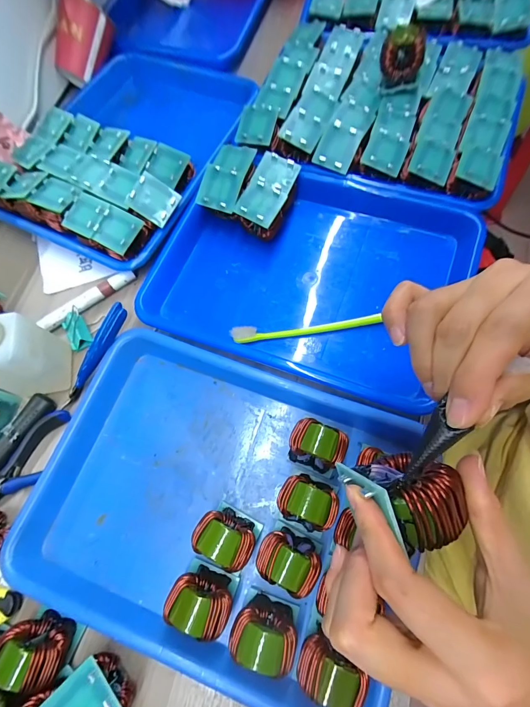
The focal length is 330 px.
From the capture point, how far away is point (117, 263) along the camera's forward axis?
0.39 metres

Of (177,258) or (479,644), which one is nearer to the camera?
(479,644)

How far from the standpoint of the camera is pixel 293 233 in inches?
16.31

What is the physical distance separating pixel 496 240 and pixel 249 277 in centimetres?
58.3

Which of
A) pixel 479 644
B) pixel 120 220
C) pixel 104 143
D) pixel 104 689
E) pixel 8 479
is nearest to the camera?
pixel 479 644

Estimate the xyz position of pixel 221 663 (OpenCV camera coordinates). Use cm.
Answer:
(-3.4, 24.0, 23.1)

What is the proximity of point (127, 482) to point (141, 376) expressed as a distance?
107 millimetres

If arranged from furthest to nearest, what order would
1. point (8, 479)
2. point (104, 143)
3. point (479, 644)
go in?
1. point (104, 143)
2. point (8, 479)
3. point (479, 644)

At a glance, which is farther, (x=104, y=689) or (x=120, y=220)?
(x=120, y=220)

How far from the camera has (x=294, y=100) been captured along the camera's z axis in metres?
0.47

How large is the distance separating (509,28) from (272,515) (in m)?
0.72

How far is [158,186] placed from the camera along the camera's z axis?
1.310 feet

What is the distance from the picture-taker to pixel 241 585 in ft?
0.89

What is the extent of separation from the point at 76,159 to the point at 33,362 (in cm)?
27.4

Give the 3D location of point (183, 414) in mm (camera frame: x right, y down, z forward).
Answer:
(-81, 64, 330)

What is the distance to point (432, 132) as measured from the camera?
40.0 centimetres

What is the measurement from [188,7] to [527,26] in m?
0.60

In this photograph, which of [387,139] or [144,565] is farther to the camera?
[387,139]

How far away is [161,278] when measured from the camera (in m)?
0.38

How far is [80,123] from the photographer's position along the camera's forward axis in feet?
1.51

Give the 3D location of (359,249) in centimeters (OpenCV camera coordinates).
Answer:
(11.3, -12.0, 39.8)

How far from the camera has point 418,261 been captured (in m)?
0.40

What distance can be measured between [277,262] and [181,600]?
1.132 feet
